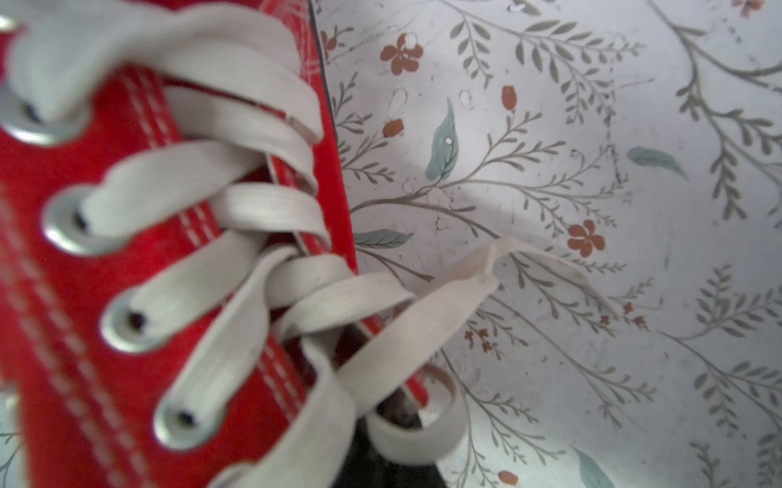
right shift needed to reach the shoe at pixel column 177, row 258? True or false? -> False.
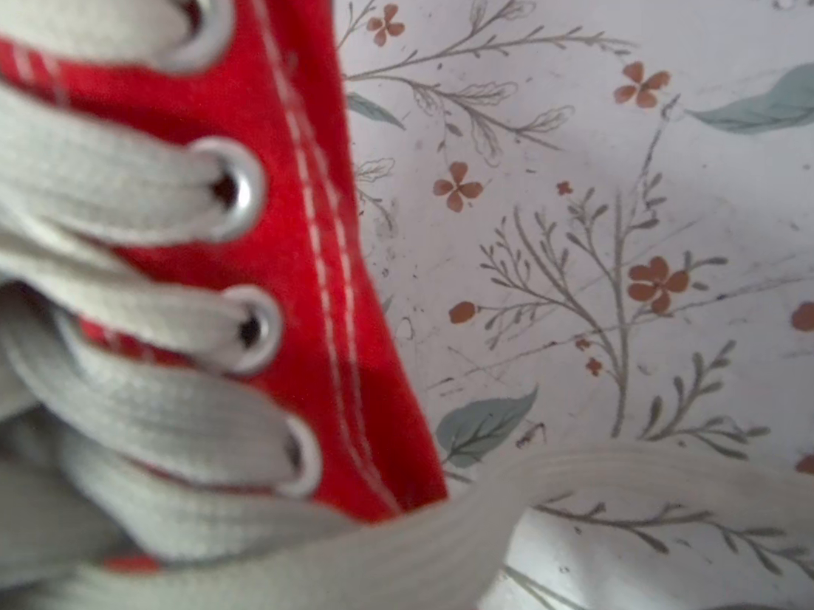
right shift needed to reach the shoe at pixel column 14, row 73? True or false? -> False.
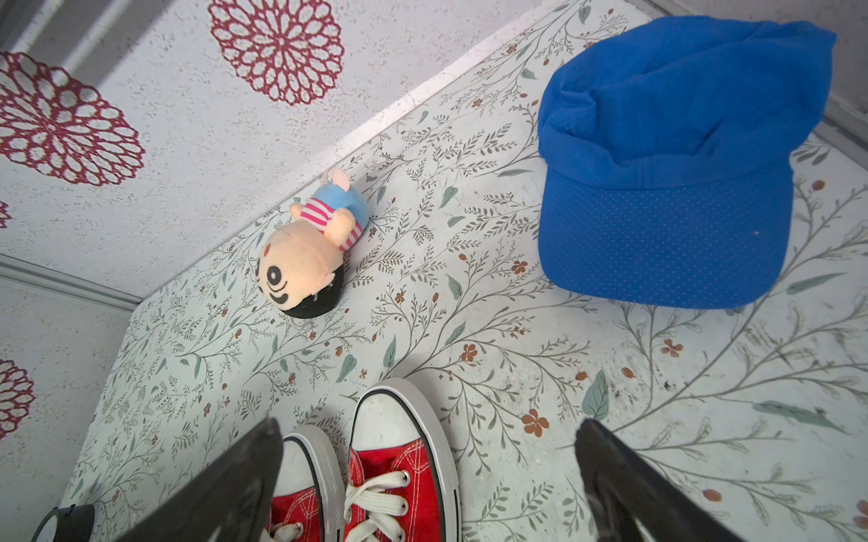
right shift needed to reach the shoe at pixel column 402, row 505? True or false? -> False.
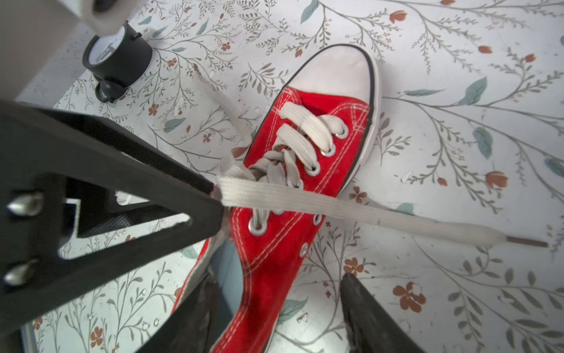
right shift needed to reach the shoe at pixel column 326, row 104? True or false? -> True.
